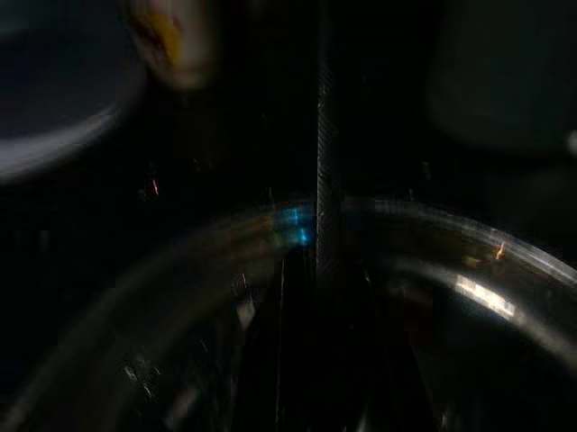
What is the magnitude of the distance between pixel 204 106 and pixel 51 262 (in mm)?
173

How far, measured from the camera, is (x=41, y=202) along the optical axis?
261 mm

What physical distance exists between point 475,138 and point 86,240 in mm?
272

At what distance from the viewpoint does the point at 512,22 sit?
7.94 inches

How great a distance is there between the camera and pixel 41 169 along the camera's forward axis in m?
0.28

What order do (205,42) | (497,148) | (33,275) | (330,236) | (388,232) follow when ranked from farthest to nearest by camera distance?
1. (205,42)
2. (497,148)
3. (33,275)
4. (388,232)
5. (330,236)

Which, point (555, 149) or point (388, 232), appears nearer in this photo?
point (388, 232)

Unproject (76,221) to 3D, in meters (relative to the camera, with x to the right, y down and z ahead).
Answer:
(-0.147, 0.006, 0.247)

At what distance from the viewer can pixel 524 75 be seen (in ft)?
0.71

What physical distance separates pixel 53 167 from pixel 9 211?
0.145 feet

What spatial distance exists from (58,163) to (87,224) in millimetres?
77

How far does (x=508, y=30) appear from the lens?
20.5 centimetres

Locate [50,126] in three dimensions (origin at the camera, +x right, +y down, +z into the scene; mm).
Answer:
(-202, -72, 303)

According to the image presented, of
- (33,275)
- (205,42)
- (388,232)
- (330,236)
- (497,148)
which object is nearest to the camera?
(330,236)

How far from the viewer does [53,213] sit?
25.3 cm

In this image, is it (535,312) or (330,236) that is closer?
(330,236)

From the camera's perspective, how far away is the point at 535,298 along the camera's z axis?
14.2 cm

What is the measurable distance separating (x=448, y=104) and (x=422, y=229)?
0.556 ft

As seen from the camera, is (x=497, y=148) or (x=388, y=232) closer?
(x=388, y=232)

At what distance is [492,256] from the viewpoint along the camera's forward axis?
0.13 metres

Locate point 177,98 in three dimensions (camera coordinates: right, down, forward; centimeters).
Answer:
(-10.6, -10.5, 33.4)

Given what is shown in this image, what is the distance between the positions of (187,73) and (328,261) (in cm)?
28.6

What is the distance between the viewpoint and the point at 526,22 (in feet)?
0.65
